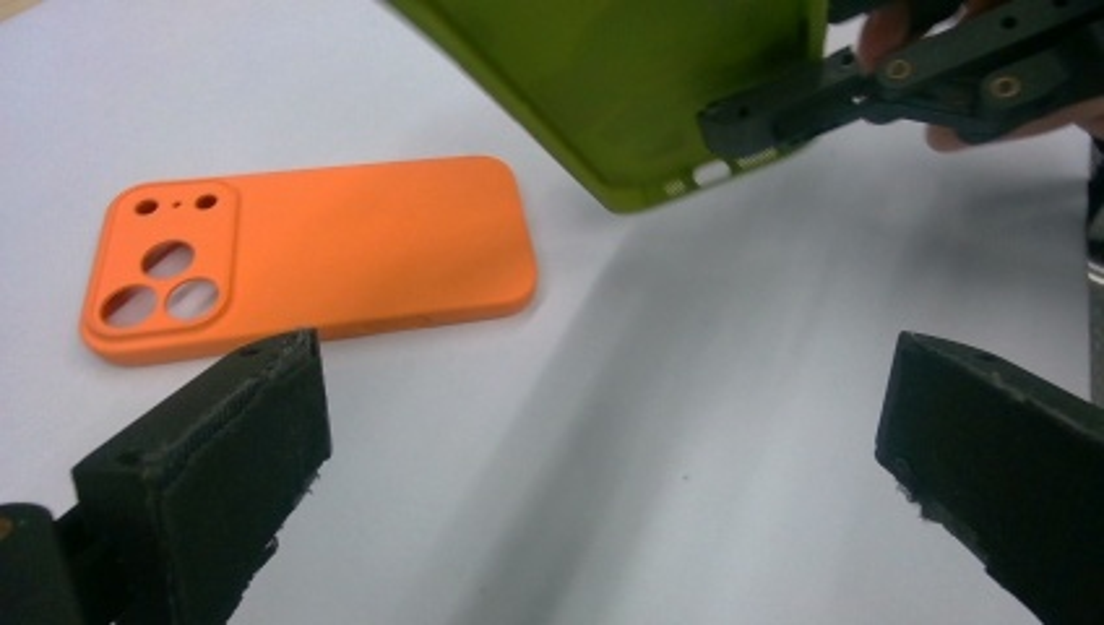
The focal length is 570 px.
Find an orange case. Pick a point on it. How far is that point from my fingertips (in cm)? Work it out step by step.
Where the fingertips would meet: pixel (600, 350), depth ~ 11.4 cm
Orange case: pixel (313, 256), depth ~ 20.5 cm
Ahead = object depth - fingertip depth = 20.5 - 11.4 = 9.1 cm
Right of the fingertips ~ -9.6 cm
Down from the fingertips ~ -2.8 cm
Distance = sqrt(ahead**2 + right**2 + down**2) = sqrt(9.1**2 + (-9.6)**2 + (-2.8)**2) = 13.5 cm
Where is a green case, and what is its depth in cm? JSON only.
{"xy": [626, 89], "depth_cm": 14.8}
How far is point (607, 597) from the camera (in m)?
0.167
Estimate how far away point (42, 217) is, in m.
0.214
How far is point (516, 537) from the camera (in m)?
0.173
